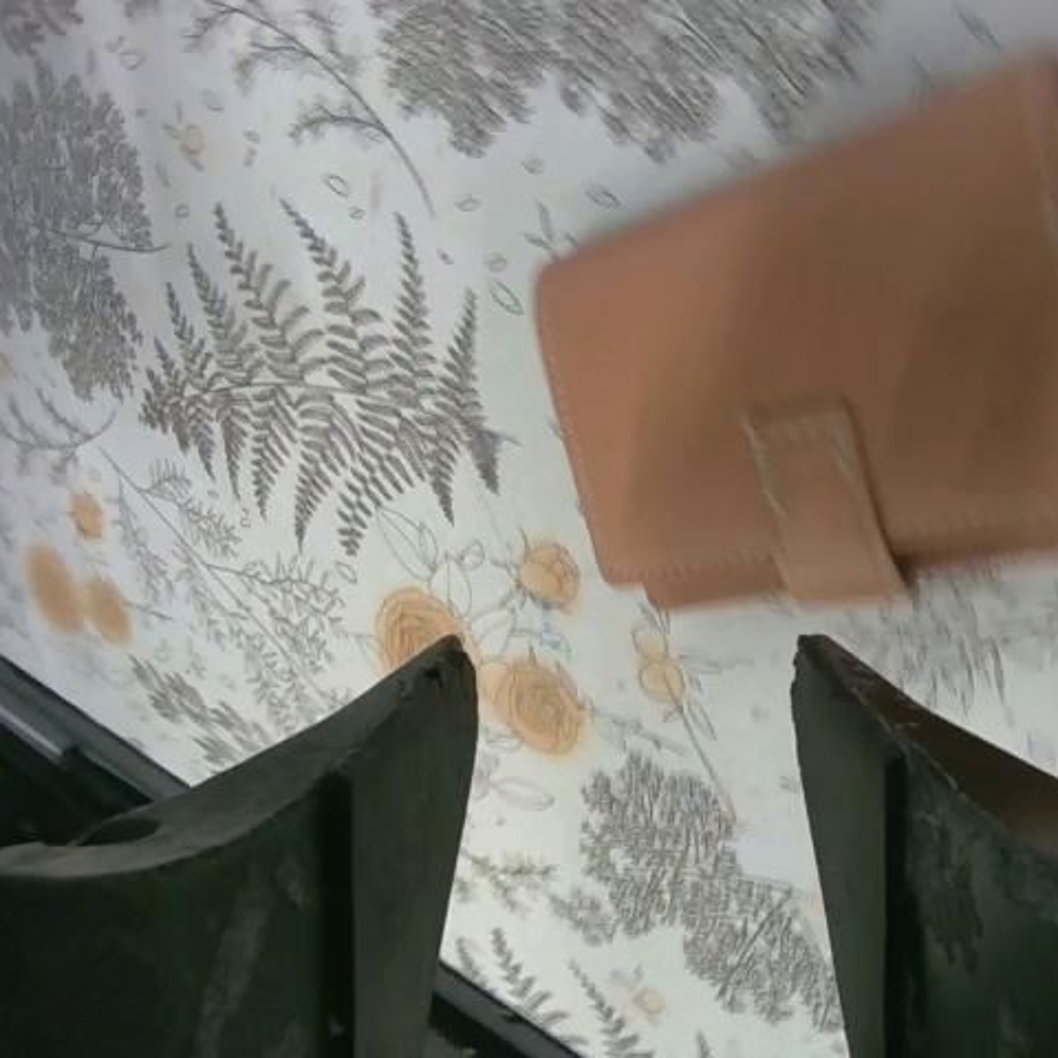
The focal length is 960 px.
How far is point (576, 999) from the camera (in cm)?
28.4
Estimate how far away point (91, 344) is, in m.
0.323
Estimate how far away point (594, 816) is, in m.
0.258
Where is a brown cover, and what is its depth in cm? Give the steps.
Pixel: (834, 347)
Edge pixels: (791, 161), (897, 589)
Size in pixels = √((897 - 791)² + (589 - 161)²) = 441 px
True size ≈ 7.5 cm
Distance = focal length × true size / size in pixels = 960 × 7.5 / 441 = 16.3 cm
